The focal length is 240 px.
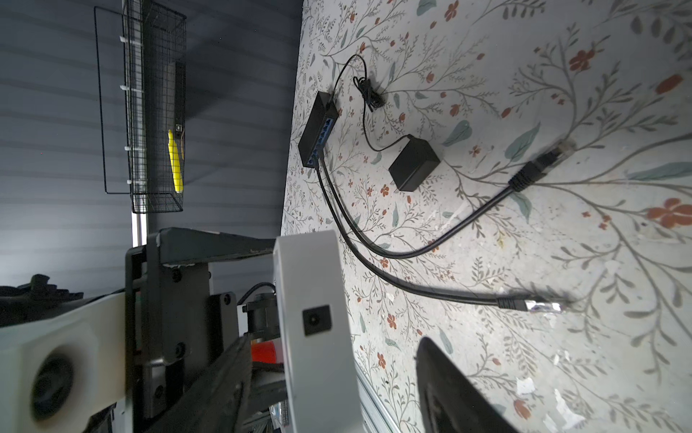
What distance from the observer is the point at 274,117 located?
720 mm

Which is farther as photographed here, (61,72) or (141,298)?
(61,72)

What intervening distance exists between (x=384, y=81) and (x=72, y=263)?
81.1 centimetres

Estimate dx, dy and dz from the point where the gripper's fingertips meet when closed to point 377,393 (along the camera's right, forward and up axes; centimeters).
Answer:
(6.6, 26.2, -20.0)

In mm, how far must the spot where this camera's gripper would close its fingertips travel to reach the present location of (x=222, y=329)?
118

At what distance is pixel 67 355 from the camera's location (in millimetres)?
90

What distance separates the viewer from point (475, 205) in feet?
0.77

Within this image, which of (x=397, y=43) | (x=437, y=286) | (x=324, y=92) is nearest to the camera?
(x=437, y=286)

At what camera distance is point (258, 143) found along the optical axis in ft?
2.36

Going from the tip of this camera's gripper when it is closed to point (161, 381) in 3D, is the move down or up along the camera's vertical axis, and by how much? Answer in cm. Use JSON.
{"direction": "down", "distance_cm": 4.2}

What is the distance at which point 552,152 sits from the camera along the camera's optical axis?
0.18 metres

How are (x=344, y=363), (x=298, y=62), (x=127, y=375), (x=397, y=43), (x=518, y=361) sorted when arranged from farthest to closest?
(x=298, y=62) → (x=397, y=43) → (x=518, y=361) → (x=127, y=375) → (x=344, y=363)

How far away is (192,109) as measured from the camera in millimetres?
623

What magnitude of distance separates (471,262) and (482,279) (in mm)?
17

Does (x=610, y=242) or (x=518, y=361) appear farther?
(x=518, y=361)

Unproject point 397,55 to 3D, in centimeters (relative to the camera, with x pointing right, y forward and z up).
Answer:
(8.7, 33.0, 19.7)

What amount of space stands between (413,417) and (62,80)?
85.5 cm

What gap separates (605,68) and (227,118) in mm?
706

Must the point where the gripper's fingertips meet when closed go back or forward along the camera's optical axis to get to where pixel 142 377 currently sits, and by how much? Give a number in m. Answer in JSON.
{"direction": "forward", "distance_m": 0.042}

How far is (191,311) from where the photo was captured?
0.16 metres

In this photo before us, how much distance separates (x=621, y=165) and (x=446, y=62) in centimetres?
17.6

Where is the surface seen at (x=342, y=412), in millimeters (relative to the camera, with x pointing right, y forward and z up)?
(3, 79, -61)

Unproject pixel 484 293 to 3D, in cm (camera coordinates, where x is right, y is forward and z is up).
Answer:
(14.1, 22.5, -7.2)

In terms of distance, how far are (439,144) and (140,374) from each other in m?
0.31

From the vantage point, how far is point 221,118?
0.66 metres

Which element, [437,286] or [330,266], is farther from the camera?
[437,286]

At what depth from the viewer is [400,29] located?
32.5 centimetres
